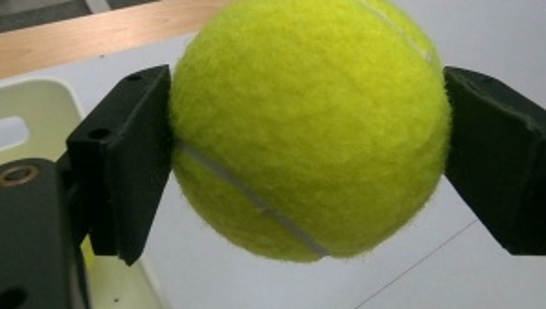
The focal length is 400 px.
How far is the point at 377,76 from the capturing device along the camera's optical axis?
78 millimetres

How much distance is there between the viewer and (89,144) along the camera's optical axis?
0.239 feet

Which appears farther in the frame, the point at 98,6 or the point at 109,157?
the point at 98,6

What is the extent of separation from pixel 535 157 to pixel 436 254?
22.7 centimetres

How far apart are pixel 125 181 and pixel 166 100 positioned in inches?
1.16

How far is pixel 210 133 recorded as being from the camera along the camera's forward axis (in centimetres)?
8.6

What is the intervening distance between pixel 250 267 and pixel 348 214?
188 millimetres

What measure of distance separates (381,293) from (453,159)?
18.0 centimetres

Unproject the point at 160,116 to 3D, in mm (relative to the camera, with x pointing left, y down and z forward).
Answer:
(27, -9, 97)

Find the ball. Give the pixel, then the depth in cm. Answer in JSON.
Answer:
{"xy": [311, 120], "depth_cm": 7.8}

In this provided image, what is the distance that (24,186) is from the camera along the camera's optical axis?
0.069 metres

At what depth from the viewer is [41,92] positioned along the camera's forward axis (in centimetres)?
21.6

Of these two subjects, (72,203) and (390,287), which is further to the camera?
(390,287)

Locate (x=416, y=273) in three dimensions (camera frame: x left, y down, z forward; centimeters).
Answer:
(-9.6, 7.9, 27.0)

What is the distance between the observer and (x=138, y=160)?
8.4 cm

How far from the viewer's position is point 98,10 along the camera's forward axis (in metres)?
1.448

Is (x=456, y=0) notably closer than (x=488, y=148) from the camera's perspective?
No

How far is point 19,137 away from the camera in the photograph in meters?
0.300
